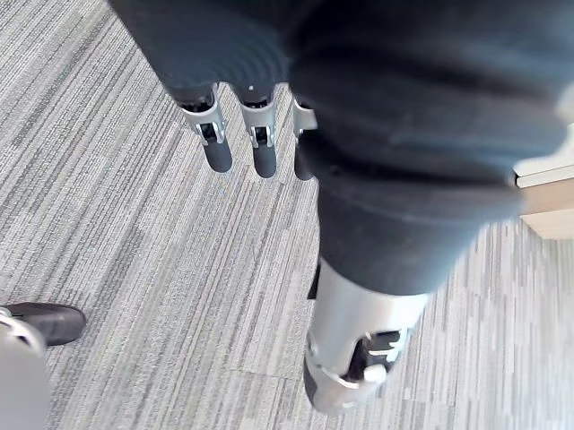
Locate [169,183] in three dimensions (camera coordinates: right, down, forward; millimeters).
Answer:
(-257, -80, 554)

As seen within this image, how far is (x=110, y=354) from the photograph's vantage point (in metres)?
0.46

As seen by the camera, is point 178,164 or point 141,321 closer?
point 141,321

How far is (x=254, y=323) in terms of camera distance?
2.004ft

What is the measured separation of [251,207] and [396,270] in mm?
601

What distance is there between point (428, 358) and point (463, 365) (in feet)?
0.85

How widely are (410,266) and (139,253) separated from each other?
548mm

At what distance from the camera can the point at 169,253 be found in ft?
1.76

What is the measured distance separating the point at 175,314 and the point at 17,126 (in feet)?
1.35

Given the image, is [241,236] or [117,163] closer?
[117,163]

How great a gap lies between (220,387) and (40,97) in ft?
2.05

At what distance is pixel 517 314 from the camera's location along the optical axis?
147.4cm

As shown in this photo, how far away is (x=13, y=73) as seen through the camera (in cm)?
44.8

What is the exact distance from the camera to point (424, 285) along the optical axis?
6.8 cm

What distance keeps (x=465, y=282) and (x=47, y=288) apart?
1375mm

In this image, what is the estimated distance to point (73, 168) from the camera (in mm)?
473

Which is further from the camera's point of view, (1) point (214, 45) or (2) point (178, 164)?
(2) point (178, 164)

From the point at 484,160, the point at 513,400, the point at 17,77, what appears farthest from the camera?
the point at 513,400

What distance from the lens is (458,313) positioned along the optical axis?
3.708 ft

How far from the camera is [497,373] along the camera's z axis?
4.150 feet

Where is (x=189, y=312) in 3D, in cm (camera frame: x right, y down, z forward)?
(-20.9, 17.7, 53.9)

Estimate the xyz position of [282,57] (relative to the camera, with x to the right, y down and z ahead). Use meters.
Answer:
(-0.003, -0.034, 0.056)

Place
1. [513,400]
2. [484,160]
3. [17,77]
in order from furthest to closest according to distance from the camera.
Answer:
[513,400] > [17,77] > [484,160]
